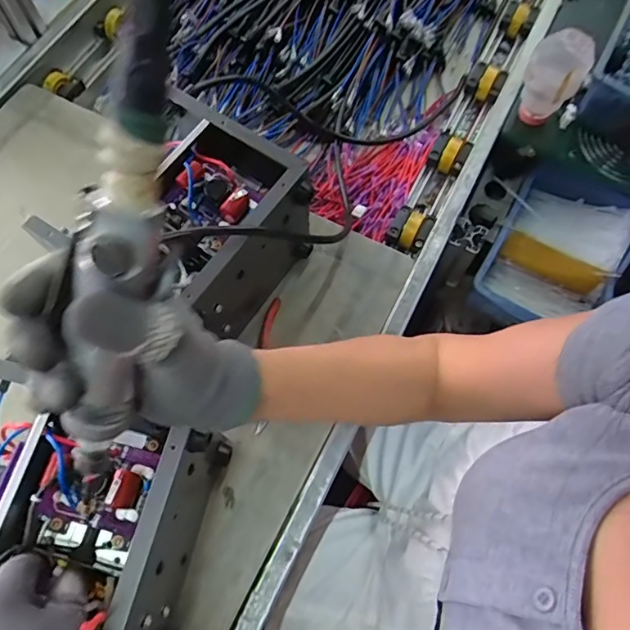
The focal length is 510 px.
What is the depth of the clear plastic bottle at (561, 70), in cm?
62.5
